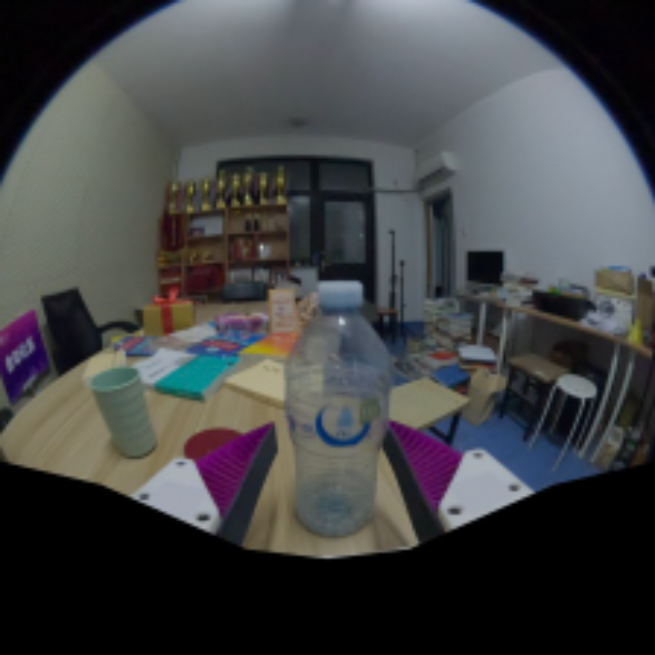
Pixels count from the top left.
- Which direction should the monitor near (483, 267) be pushed, toward the camera or away from the camera, so it ends up the same distance from the lens as the pale green cup near (118, 393)?
- Toward the camera
- To push the monitor near (483, 267) aside, should the gripper travel along the left or right part of the frame?
- Right
- Would a gripper entering from the right border of the photo reach the pale green cup near (118, 393) sooner than one entering from the left border?
- No
- Could the gripper sweep through the whole left half of the photo and hit the pale green cup near (118, 393)?
- Yes
- Suppose the image is mirrored top-to-bottom; is the bottle near (340, 375) then positioned lower in it than the monitor near (483, 267)?
- No
- By the rule that equal-sized things look smaller with distance, which of two equal-sized objects at these positions would seem largest, the bottle near (340, 375) or the pale green cup near (118, 393)?
- The bottle
